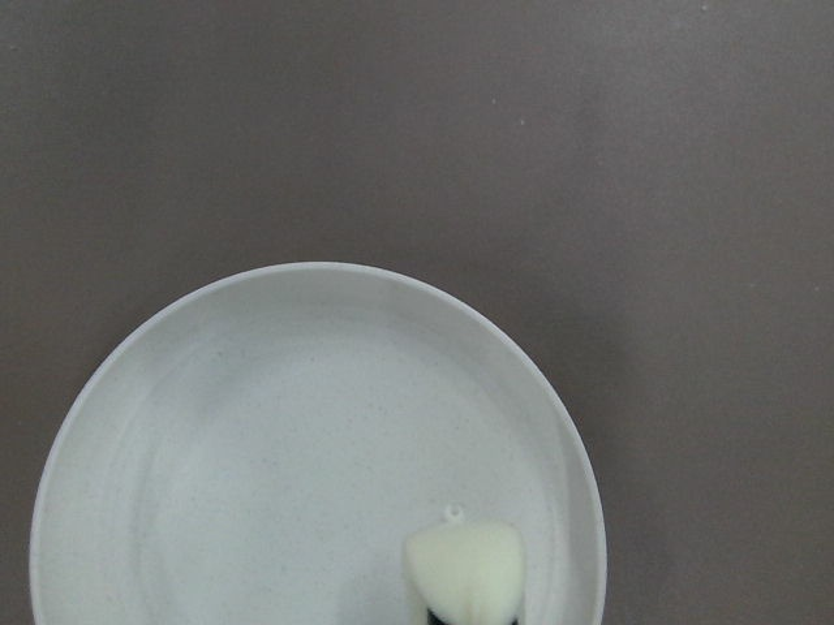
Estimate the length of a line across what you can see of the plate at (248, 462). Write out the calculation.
Real size ≈ 18.4 cm
Opposite edges: (55, 444), (580, 444)
Apparent size = 580 − 55 = 525 px
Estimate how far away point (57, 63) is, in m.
0.259
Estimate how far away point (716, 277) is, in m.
0.234
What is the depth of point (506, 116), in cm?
24.5
